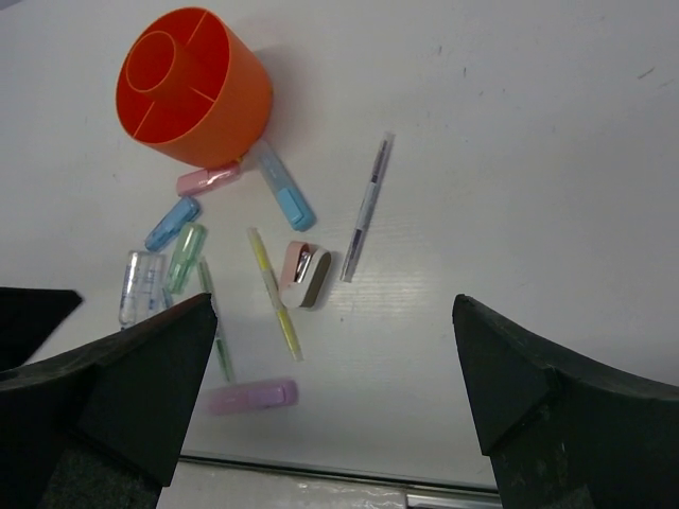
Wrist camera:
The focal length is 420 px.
Of the surface at 281,132 and the surface at 534,268, nearest the camera position is the surface at 534,268.
Of the surface at 543,288 and the surface at 85,329, nearest the camera position is the surface at 543,288.
Of the surface at 406,258 and the surface at 68,362, nearest the camera position is the surface at 68,362.
The camera is separated from the surface at 632,85 by 34 cm.
